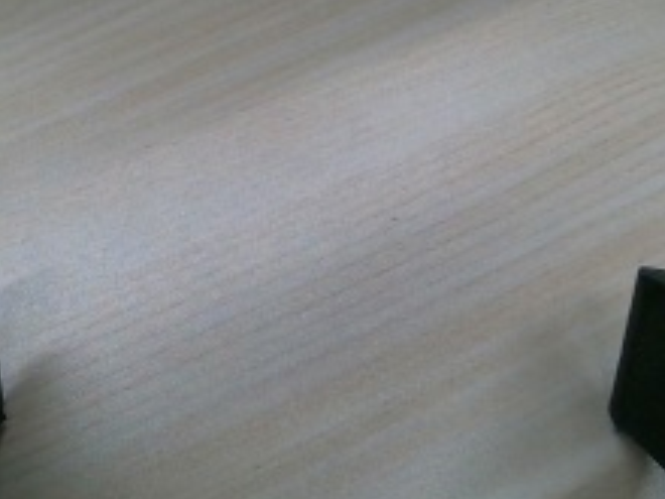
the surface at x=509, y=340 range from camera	14.4 cm
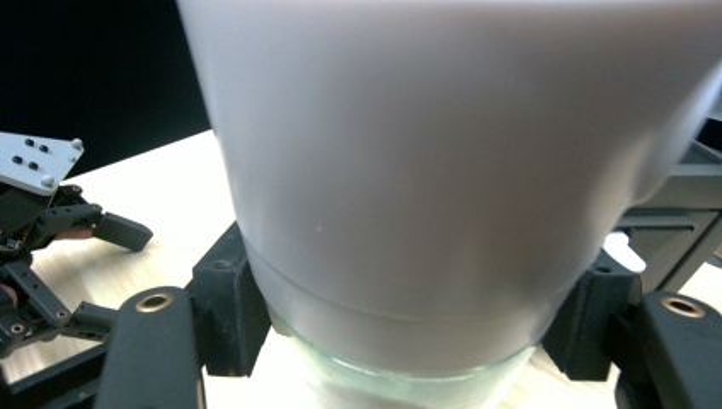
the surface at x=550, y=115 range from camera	3.8 cm
